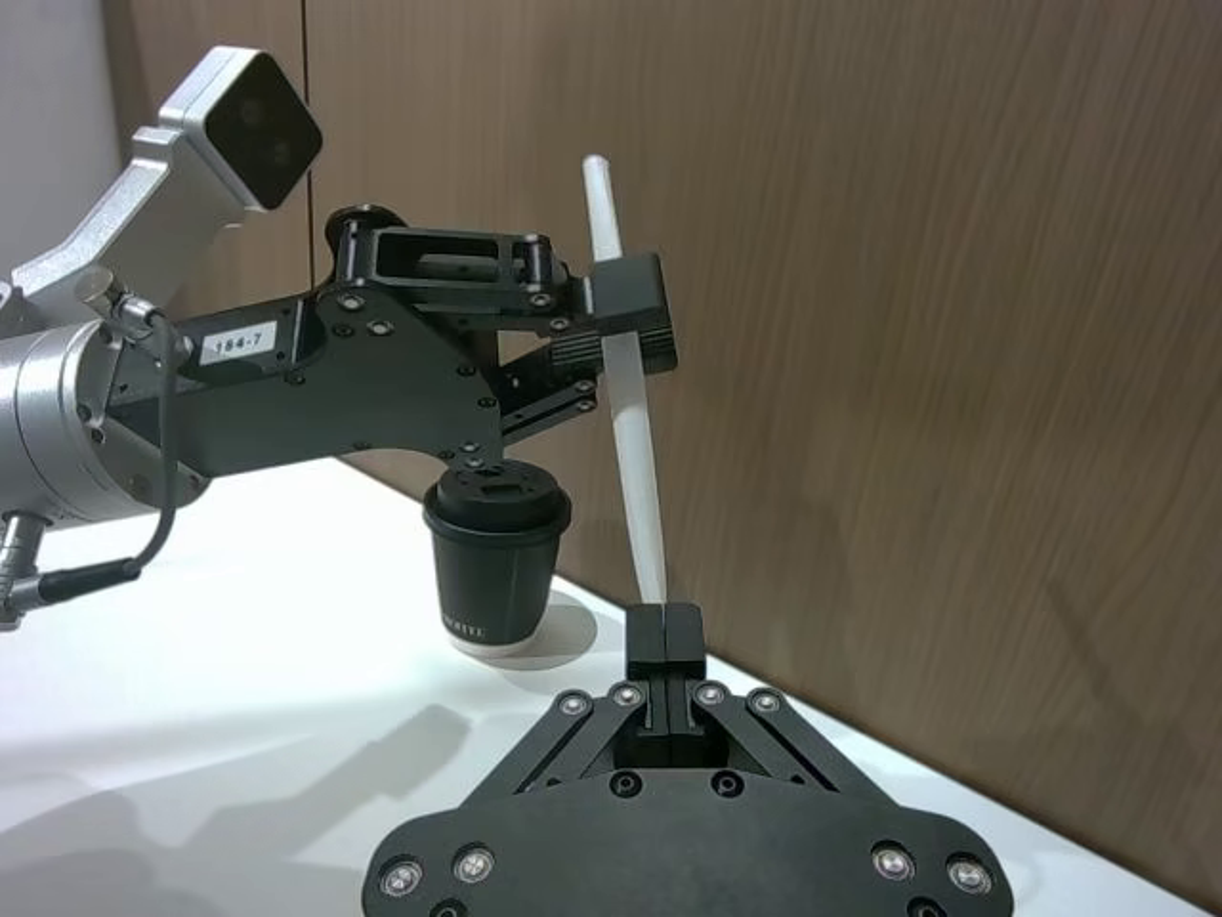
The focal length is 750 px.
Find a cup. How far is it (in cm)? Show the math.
Pixel: (495, 575)
Opposite edges: (435, 565), (559, 543)
Size in pixels = sqrt((559 - 435)^2 + (565 - 543)^2) = 126 px
True size: about 7.5 cm
Distance = focal length * true size / size in pixels = 750 * 7.5 / 126 = 44.6 cm
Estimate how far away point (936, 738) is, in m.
0.416
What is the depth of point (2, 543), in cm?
22.2
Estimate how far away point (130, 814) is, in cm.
33.7
